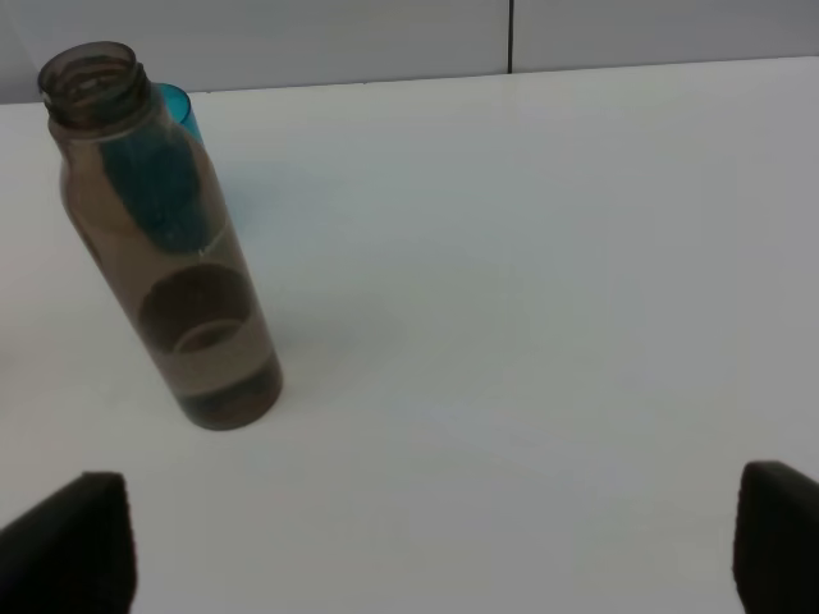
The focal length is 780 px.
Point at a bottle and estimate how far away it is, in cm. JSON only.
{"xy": [143, 201], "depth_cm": 30.6}
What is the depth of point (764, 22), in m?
0.627
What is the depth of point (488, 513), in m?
0.397
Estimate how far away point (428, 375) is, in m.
0.453
